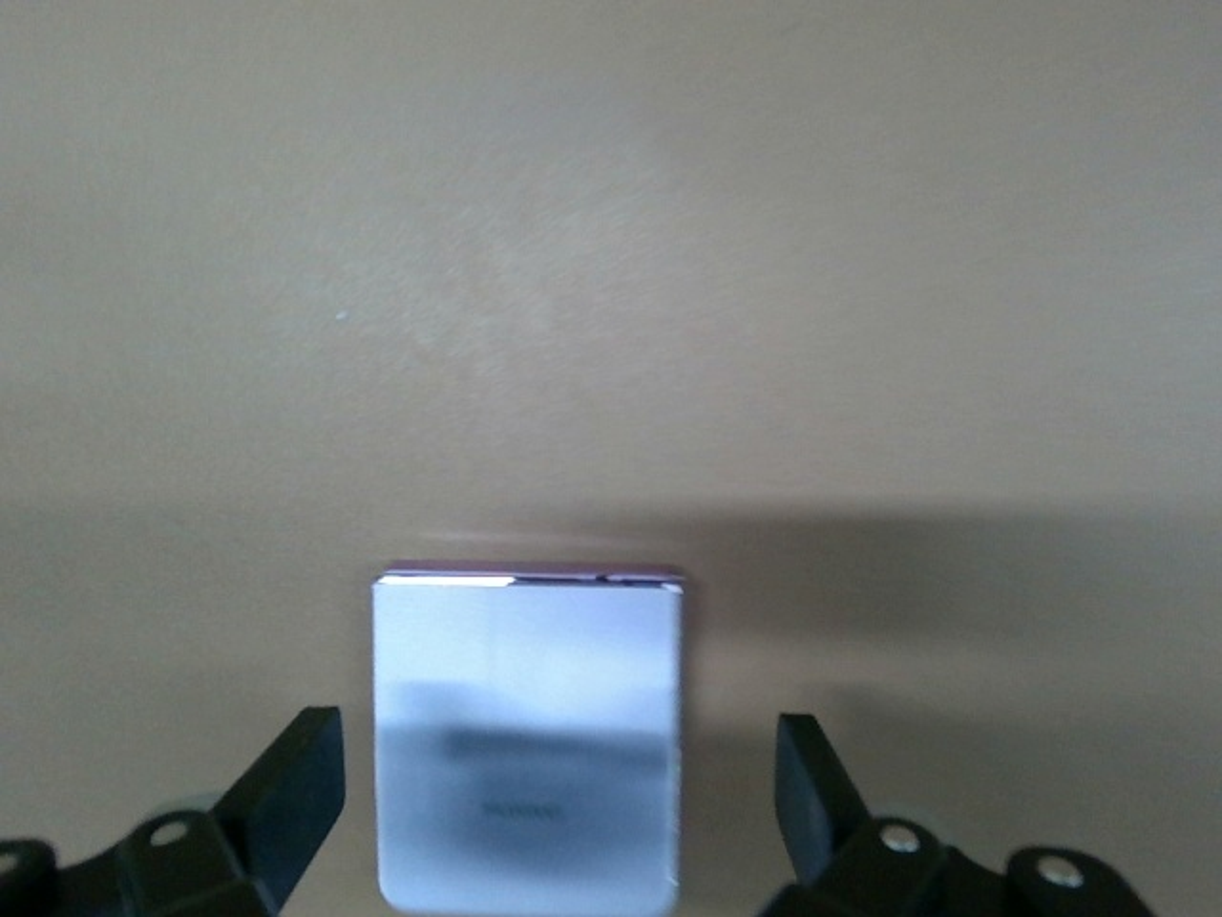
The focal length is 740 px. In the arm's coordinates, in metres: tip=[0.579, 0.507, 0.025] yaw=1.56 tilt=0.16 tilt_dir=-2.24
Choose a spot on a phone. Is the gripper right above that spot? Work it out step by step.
Phone: pixel (527, 736)
Where the gripper would land: (579, 704)
Gap right in the picture ≈ -0.013 m
Gap up in the picture ≈ -0.008 m
Picture right, in the arm's axes = (cos(yaw), sin(yaw)) = (cos(1.56), sin(1.56)) = (0.011, 1.000)
Picture up, in the arm's axes = (-sin(yaw), cos(yaw)) = (-1.000, 0.011)
Move = gap right × picture right + gap up × picture up = -0.013 × (0.011, 1.000) + (-0.008) × (-1.000, 0.011) = (0.008, -0.013) m
Target = tip + move = (0.579, 0.507) + (0.008, -0.013) = (0.587, 0.494) m
Distance to move = √(0.008² + (-0.013)²) = 0.015 m
Lined up (within 0.02 m)? 0.015 < 0.02, so yes
